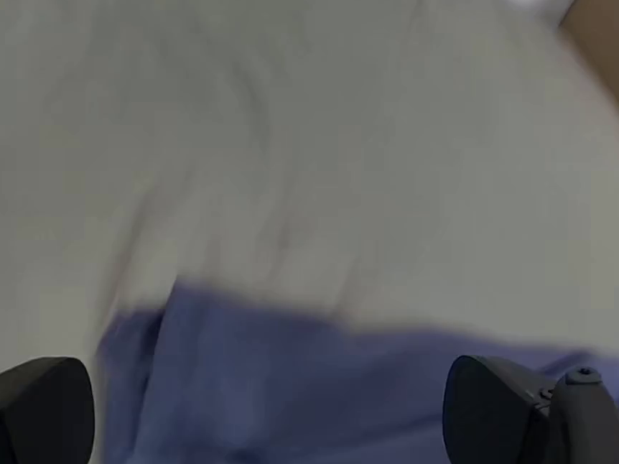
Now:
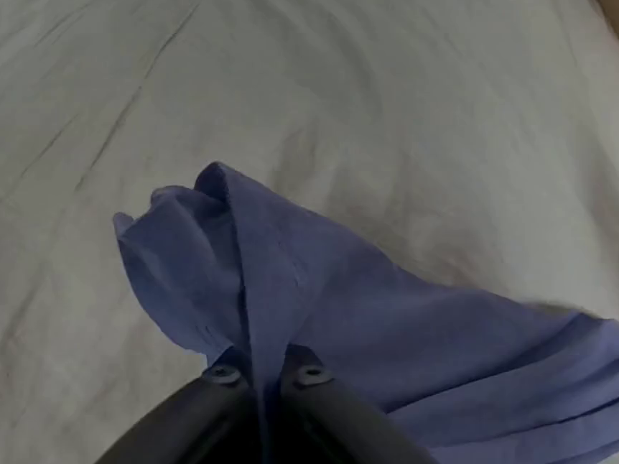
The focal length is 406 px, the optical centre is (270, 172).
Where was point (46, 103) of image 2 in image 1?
out of view
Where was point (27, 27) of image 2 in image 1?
out of view
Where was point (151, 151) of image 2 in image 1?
[48, 171]
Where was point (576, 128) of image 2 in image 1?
[526, 152]
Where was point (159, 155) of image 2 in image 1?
[55, 175]
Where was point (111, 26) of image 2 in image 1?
[38, 71]
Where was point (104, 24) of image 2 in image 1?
[32, 69]
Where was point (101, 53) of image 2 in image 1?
[25, 93]
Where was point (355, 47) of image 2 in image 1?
[266, 83]
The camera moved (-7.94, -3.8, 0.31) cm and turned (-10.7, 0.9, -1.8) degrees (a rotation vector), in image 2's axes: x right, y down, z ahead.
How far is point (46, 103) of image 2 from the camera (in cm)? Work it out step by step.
In image 1: out of view, so can't triangulate
Depth ≈ 23.0 cm
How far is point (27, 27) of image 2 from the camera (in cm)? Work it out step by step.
In image 1: out of view, so can't triangulate
Depth ≈ 25.3 cm
